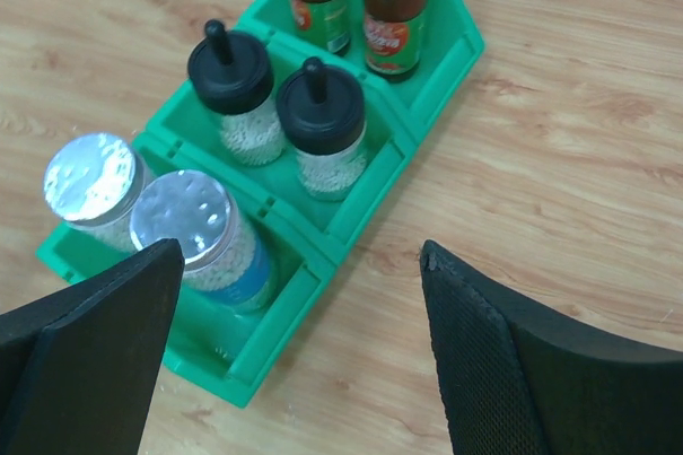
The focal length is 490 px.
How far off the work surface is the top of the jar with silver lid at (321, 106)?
14.6 centimeters
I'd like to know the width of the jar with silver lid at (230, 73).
5.5 centimeters
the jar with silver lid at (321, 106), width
5.6 centimeters
